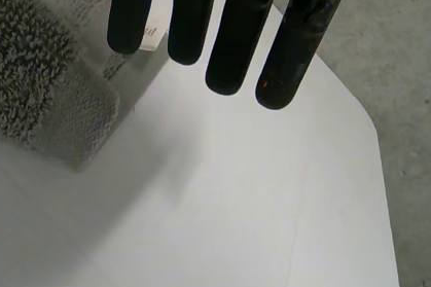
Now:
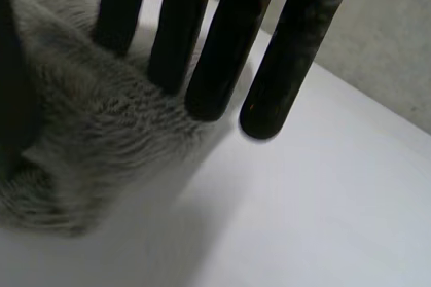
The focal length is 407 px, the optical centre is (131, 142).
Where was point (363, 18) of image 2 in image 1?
out of view
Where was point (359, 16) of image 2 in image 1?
out of view
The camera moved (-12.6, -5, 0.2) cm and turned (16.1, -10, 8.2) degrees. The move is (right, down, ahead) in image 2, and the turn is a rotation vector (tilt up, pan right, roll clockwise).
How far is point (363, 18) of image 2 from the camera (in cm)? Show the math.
Match in image 1: out of view, so can't triangulate
Estimated depth ≈ 57.2 cm
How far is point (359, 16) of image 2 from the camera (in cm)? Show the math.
Match in image 1: out of view, so can't triangulate
Estimated depth ≈ 57.4 cm
